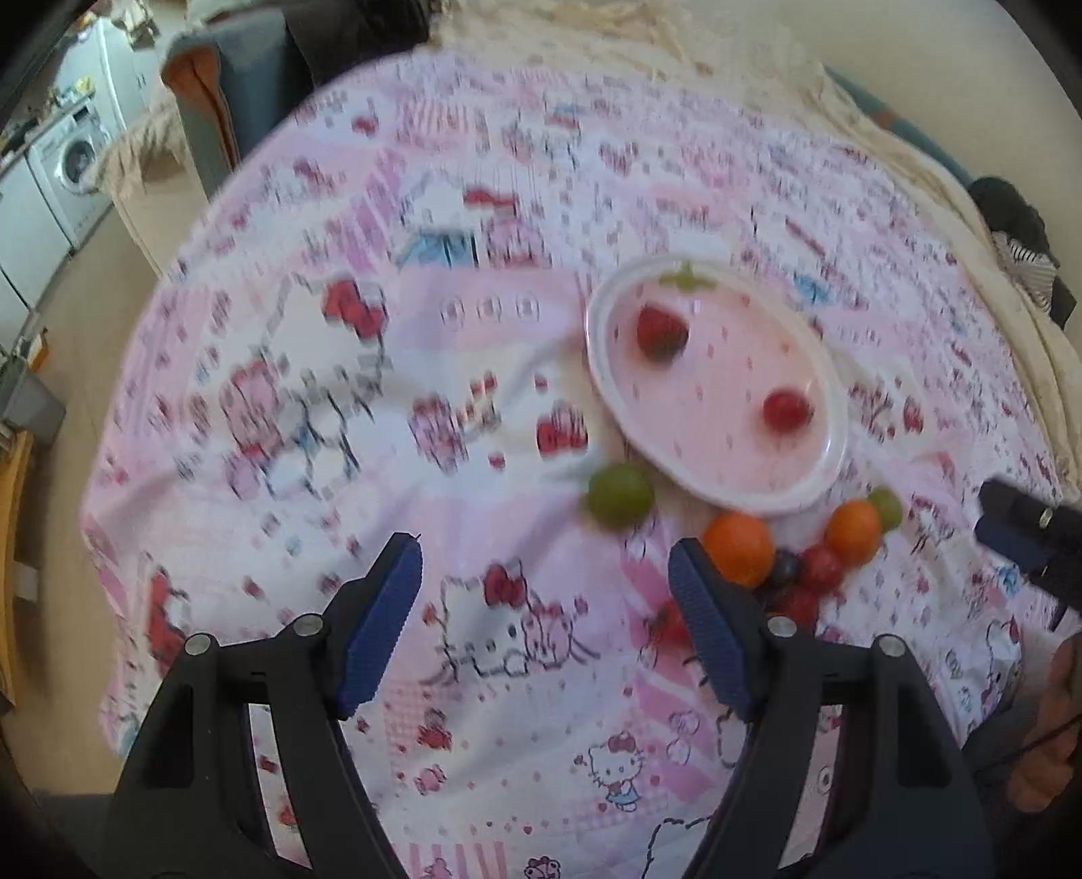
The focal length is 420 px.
in the image, relative to the red tomato near (820, 566), is the green fruit near (621, 492) left or right?
left
Is the green fruit near (621, 492) narrower than a width of 6.6cm?
yes
Tell me the move, in the camera's own directions (left/right, up/down, forward/back), that brings the strawberry near (659, 330) to where the red tomato near (820, 566) is. (in centimeters)
right 8.5cm; down 13.7cm; back 5.3cm
Which way, up or down in the image, would the pink plate near (693, 413) have to slide to end up at the red tomato near (820, 566)?
down
i want the pink plate near (693, 413) where the green fruit near (621, 492) is. how far left/right, up/down and forward/back in camera terms? (in centimeters)
left 5.7cm; down 4.0cm; back 5.8cm
